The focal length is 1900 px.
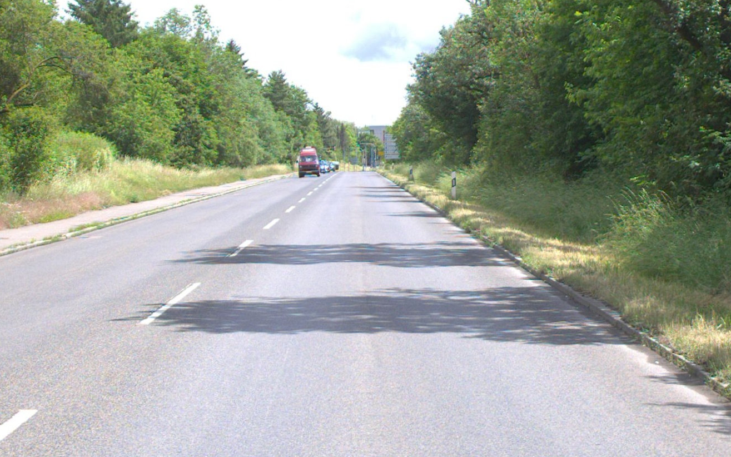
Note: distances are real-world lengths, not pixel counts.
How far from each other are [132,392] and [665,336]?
504cm

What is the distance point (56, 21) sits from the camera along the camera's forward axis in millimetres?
61046

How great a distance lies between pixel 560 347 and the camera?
50.0 feet

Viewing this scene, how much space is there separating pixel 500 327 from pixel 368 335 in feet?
5.14

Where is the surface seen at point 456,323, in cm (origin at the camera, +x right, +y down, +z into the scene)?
(85, 88, 1780)

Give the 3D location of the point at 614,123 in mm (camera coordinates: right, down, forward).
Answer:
(6657, -2799, 50752)

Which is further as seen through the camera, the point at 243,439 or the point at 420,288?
the point at 420,288

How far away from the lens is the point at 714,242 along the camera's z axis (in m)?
24.7

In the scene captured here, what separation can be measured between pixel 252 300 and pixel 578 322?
4.40 metres

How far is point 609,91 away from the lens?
42823mm

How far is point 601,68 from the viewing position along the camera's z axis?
50325 millimetres

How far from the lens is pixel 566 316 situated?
18.5 meters

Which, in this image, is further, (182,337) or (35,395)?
(182,337)

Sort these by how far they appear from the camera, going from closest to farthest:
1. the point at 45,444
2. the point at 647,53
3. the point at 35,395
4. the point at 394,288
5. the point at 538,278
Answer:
the point at 45,444 < the point at 35,395 < the point at 394,288 < the point at 538,278 < the point at 647,53

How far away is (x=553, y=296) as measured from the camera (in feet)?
68.3

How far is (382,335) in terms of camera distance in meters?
16.3

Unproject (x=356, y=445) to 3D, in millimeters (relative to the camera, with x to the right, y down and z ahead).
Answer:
(-49, 1139, 10084)

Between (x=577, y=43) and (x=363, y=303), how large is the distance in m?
31.2

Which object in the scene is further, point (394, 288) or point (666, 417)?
point (394, 288)

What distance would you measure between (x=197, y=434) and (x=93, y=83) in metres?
51.7

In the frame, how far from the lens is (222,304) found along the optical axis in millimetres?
19925

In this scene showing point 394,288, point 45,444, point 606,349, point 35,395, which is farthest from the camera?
point 394,288

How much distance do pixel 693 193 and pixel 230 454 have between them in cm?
2214
